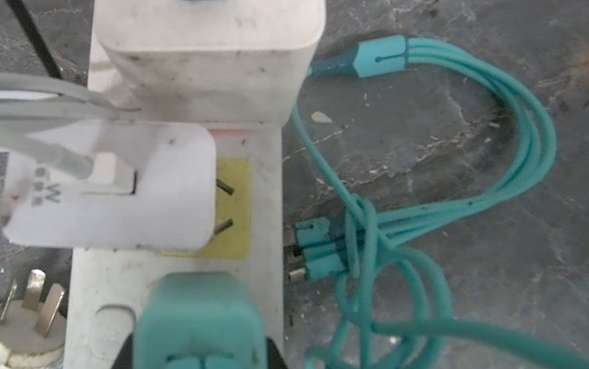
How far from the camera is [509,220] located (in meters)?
0.180

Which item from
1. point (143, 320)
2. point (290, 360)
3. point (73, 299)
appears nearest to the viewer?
point (143, 320)

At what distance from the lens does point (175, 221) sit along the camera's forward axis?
7.7cm

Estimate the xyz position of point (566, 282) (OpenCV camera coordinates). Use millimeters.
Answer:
(105, 35, 182)

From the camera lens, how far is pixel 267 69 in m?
0.088

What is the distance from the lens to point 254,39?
0.259ft

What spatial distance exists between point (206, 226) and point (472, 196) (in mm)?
136

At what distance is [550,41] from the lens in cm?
19.1

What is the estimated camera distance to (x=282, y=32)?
80 mm

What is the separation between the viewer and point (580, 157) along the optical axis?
18.8 centimetres

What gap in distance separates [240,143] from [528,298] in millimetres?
132

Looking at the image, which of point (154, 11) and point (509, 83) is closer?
point (154, 11)

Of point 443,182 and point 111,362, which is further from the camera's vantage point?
point 443,182

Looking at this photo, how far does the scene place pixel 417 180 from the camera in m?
0.175

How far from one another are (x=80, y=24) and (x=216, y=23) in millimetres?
122

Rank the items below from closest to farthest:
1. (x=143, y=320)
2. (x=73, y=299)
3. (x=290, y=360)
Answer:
(x=143, y=320) < (x=73, y=299) < (x=290, y=360)

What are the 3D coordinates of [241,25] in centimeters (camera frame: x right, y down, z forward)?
(-1.2, -3.4, 7.9)

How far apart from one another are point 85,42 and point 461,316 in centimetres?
20.1

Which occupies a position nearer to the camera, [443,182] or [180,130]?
[180,130]

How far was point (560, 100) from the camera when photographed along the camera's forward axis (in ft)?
0.619

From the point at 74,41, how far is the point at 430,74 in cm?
16.9

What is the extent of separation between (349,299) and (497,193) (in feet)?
0.232

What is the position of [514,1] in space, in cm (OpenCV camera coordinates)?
(9.9, -8.0, 19.0)
